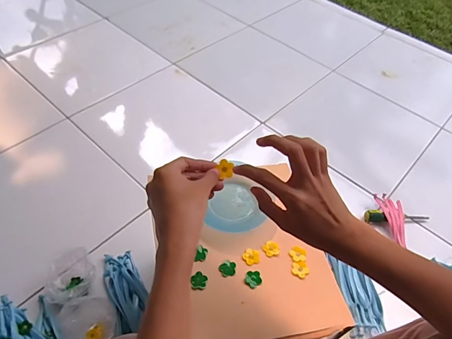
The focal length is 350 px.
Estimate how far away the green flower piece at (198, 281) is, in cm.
47.1
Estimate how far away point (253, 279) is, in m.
0.47
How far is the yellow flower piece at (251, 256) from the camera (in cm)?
50.0
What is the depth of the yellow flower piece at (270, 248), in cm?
51.0
